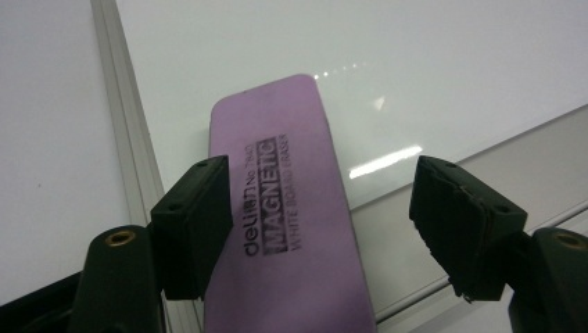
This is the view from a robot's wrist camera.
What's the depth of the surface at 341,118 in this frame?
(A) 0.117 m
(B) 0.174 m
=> (B)
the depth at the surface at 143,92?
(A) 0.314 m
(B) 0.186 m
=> (B)
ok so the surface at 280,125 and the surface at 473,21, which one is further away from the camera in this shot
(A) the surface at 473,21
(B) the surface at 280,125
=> (A)
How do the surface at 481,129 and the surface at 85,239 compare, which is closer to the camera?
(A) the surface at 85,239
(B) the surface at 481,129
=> (A)
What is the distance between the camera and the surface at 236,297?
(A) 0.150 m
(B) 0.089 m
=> (B)
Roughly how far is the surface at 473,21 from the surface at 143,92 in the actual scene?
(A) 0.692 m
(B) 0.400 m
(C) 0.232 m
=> (C)
